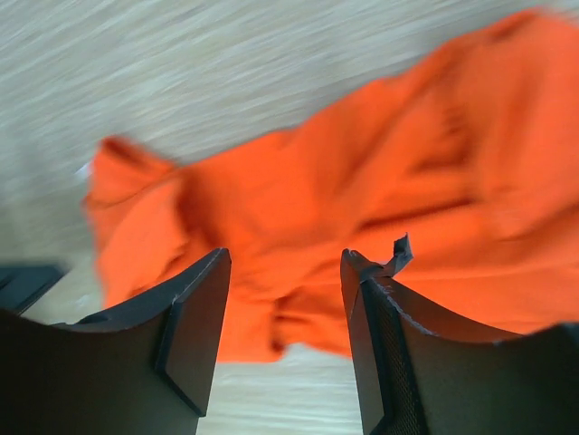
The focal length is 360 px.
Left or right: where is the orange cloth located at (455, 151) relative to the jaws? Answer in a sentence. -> It's right for the orange cloth.
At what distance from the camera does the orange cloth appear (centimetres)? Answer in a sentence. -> Its depth is about 23.5 centimeters.
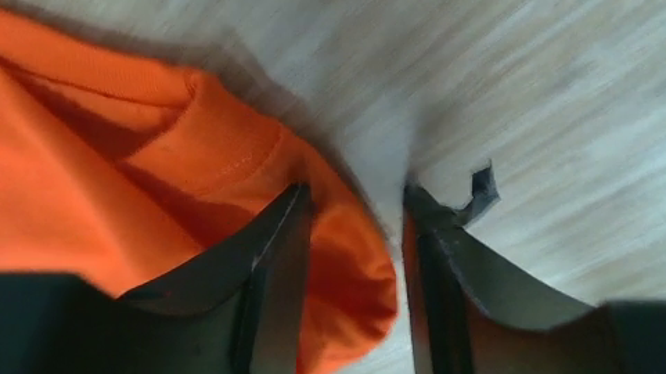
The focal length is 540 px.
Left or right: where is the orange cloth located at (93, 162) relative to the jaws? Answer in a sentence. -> It's left for the orange cloth.
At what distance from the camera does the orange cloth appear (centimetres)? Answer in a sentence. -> Its depth is about 13.6 centimeters.
